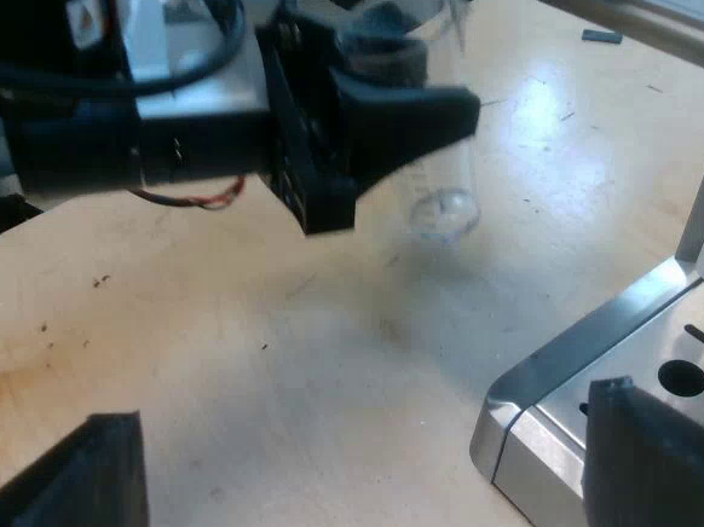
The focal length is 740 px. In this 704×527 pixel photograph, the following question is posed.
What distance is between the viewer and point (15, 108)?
0.879 ft

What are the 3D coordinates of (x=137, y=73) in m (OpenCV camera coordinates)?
(-0.078, -0.070, 0.275)

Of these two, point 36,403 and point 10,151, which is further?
point 36,403

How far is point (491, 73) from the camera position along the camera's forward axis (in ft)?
1.94

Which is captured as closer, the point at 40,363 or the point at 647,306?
the point at 647,306

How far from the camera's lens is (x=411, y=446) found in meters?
0.37

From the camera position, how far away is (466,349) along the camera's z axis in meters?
0.40

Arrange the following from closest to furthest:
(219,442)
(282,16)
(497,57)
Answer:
1. (282,16)
2. (219,442)
3. (497,57)

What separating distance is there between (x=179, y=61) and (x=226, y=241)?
230 mm

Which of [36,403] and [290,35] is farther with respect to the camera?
[36,403]

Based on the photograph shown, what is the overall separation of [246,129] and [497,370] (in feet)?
0.62

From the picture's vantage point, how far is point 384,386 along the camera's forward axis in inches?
15.57

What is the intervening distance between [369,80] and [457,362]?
0.17m

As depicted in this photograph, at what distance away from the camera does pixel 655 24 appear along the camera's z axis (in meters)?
0.17

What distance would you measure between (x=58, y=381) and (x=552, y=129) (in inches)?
14.43

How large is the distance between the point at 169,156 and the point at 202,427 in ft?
0.55

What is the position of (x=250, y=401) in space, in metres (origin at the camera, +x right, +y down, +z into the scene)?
(-0.055, 0.076, 0.402)

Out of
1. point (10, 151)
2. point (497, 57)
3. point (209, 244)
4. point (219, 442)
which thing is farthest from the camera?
point (497, 57)

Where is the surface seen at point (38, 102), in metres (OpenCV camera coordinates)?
(-0.113, -0.058, 0.270)

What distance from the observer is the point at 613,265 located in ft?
1.41

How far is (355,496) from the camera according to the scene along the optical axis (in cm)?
35.3

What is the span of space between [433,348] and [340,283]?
79 mm

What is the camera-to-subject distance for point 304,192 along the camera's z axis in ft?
0.88
